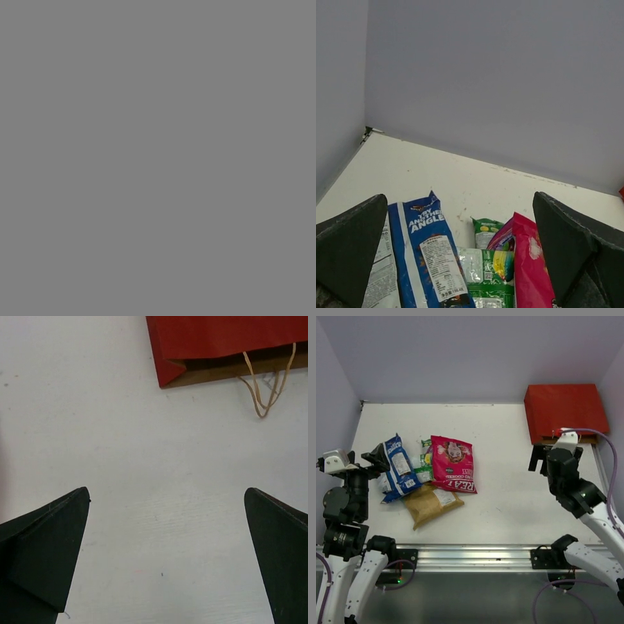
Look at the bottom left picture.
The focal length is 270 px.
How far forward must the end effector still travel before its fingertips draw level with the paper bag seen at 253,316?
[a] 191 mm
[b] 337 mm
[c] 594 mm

[b]

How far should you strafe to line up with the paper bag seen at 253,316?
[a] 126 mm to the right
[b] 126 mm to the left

[a]

